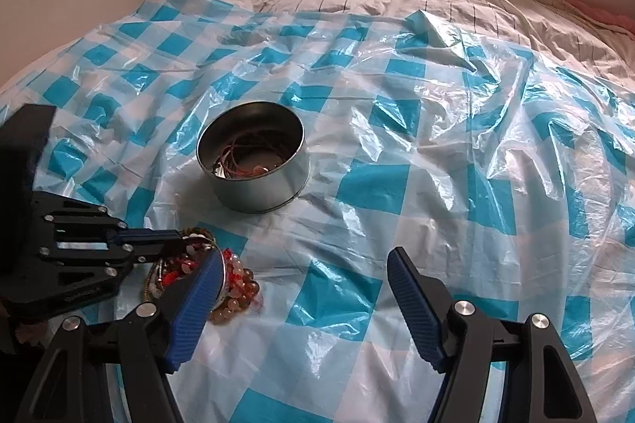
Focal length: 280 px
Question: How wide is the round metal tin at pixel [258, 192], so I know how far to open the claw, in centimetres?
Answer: 9.1 centimetres

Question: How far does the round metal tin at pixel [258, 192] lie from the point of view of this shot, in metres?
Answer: 0.225 metres

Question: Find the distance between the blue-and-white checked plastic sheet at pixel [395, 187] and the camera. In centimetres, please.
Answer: 23.2 centimetres

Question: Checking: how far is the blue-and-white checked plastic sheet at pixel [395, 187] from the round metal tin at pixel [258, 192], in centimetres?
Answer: 11.5 centimetres

